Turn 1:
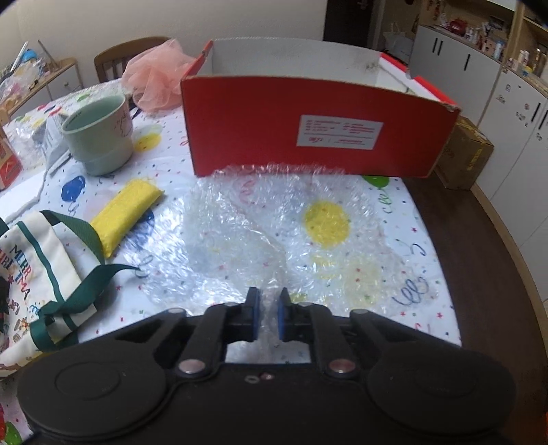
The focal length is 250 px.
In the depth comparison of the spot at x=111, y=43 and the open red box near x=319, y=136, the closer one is the open red box near x=319, y=136.
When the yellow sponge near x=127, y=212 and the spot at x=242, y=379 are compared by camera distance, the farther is the yellow sponge near x=127, y=212.
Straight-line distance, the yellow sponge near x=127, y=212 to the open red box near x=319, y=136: 196 millimetres.
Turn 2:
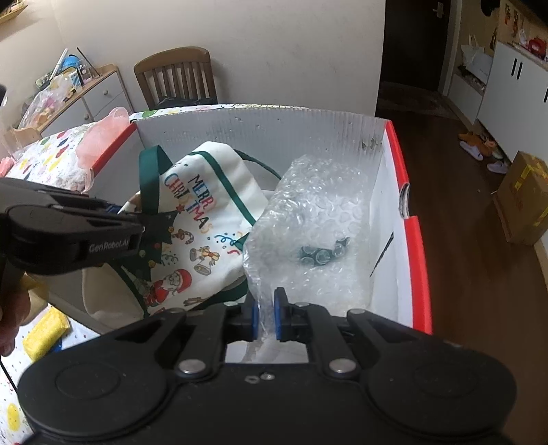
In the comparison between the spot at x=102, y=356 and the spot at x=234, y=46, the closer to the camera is the spot at x=102, y=356.
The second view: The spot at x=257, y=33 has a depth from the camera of 828 millimetres.
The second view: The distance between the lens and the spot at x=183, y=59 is 892 millimetres.
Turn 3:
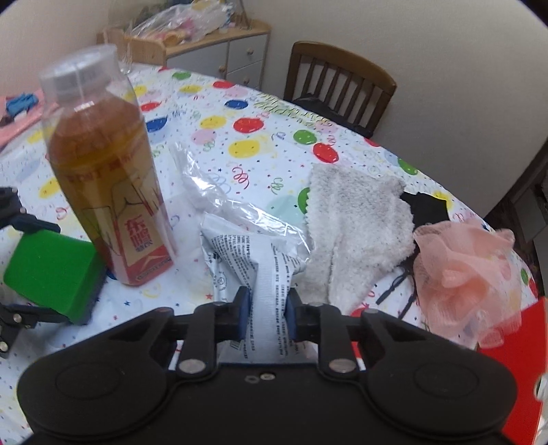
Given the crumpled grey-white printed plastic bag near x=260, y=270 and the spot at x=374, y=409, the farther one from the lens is the crumpled grey-white printed plastic bag near x=260, y=270.
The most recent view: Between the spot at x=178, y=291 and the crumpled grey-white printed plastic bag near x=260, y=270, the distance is 108 millimetres.
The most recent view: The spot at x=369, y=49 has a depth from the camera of 734 millimetres.
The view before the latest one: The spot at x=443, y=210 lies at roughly 1170 millimetres from the camera.
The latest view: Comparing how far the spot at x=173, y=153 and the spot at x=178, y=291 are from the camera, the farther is the spot at x=173, y=153.
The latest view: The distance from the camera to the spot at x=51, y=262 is 156 millimetres.
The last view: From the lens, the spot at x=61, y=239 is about 169 millimetres away.
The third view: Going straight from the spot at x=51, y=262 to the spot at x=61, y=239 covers 24 millimetres.
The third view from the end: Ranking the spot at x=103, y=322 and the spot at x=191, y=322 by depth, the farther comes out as the spot at x=103, y=322.
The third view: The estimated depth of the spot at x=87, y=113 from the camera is 90 millimetres.
